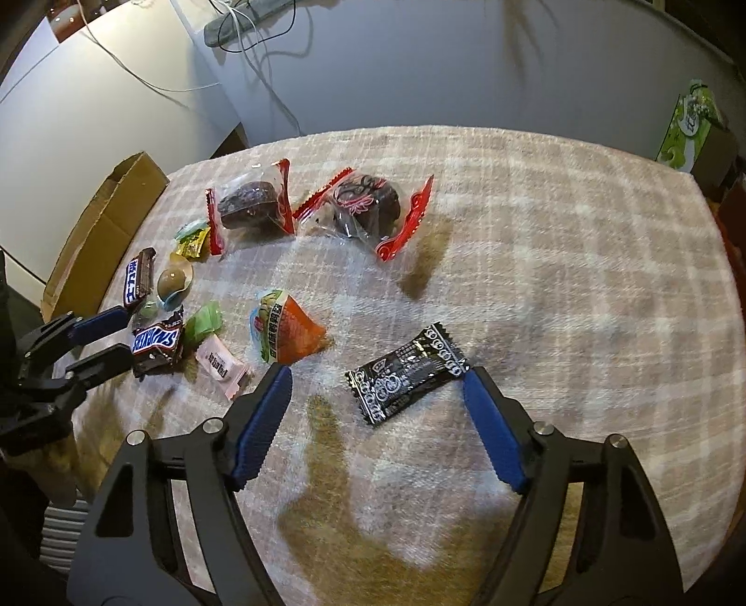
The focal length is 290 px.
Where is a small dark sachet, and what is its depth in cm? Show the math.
Pixel: (387, 383)
Opposite edges: (358, 401), (455, 345)
Size in pixels = √((455 − 358)² + (401 − 345)²) = 112 px
Physical size ≈ 5.1 cm
Distance from the camera = focal length × physical size ÷ size in pixels = 290 × 5.1 ÷ 112 = 13.2 cm
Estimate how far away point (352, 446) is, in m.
0.117
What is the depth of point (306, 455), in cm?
11.9
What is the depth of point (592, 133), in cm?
44.5
